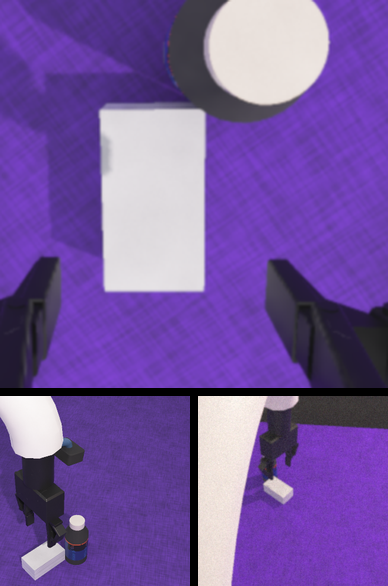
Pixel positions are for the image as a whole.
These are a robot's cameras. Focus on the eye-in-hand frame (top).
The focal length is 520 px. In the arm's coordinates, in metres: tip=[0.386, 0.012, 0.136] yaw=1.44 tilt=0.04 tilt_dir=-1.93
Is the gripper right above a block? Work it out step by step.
Block: at (153, 197)
Going straight down, the gripper lands at: (159, 217)
Error right in the picture ≈ -0.003 m
Error up in the picture ≈ 0.009 m
Picture right, in the arm's axes = (cos(yaw), sin(yaw)) = (cos(1.44), sin(1.44)) = (0.130, 0.991)
Picture up, in the arm's axes = (-sin(yaw), cos(yaw)) = (-0.991, 0.130)
Move = error right × picture right + error up × picture up = -0.003 × (0.130, 0.991) + 0.009 × (-0.991, 0.130) = (-0.009, -0.002) m
Target = tip + move = (0.386, 0.012) + (-0.009, -0.002) = (0.377, 0.010) m
Distance to move = √((-0.009)² + (-0.002)²) = 0.009 m
Lined up (within 0.02 m)? 0.009 < 0.02, so yes
